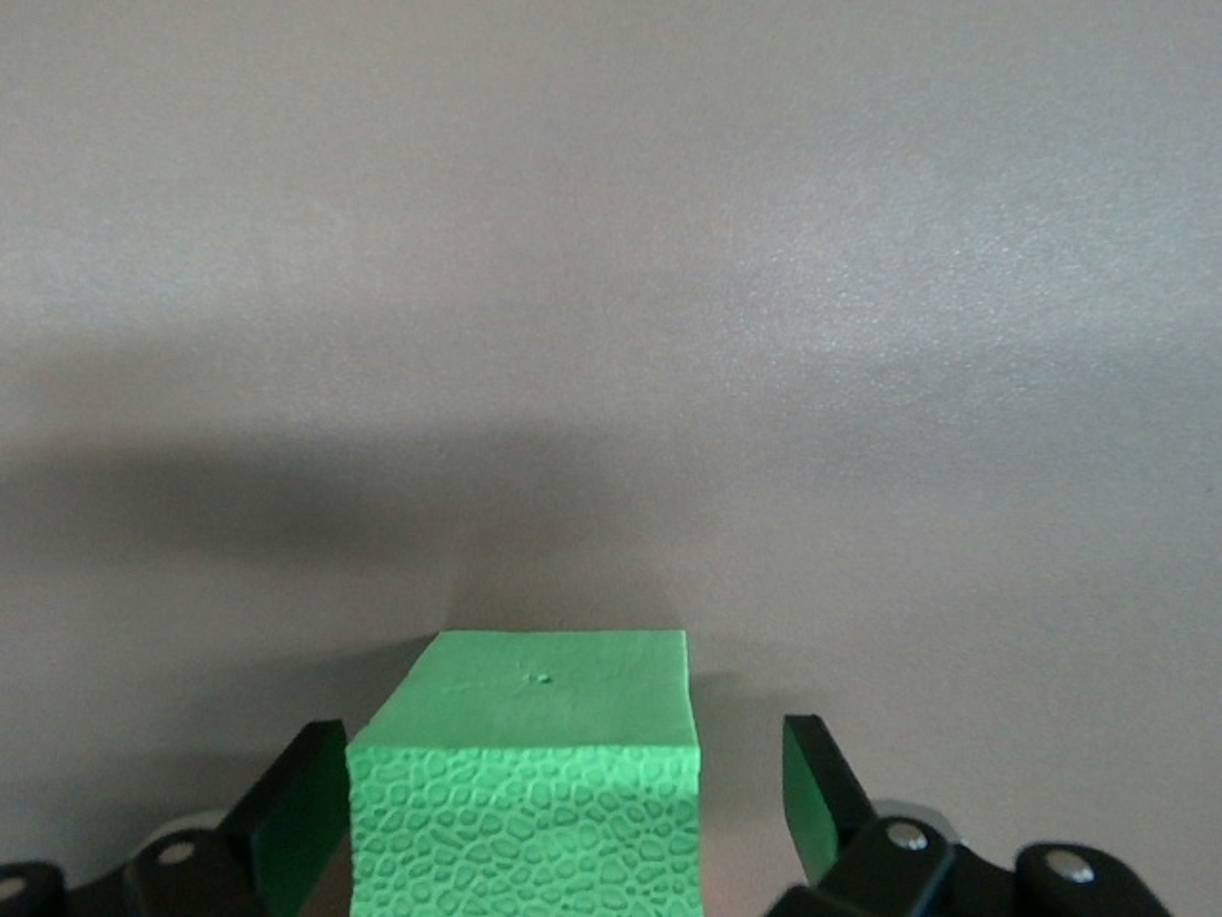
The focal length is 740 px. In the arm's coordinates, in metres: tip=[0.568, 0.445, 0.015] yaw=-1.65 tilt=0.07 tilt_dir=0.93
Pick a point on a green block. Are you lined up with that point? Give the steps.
Green block: at (524, 772)
Where the gripper would land: (566, 730)
Gap right in the image ≈ -0.001 m
Gap up in the image ≈ 0.014 m (measured in the arm's xy plane; from this camera angle, the point appears below the landing spot)
Image right, in the arm's axes = (cos(yaw), sin(yaw)) = (cos(-1.65), sin(-1.65)) = (-0.079, -0.997)
Image up, in the arm's axes = (-sin(yaw), cos(yaw)) = (0.997, -0.079)
Move = gap right * image right + gap up * image up = -0.001 * (-0.079, -0.997) + 0.014 * (0.997, -0.079) = (0.014, 0.000) m
New position = tip + move = (0.568, 0.445) + (0.014, 0.000) = (0.582, 0.445) m
Distance to move = sqrt(0.014^2 + 0.000^2) = 0.014 m
Lined up (within 0.02 m)? 0.014 < 0.02, so yes
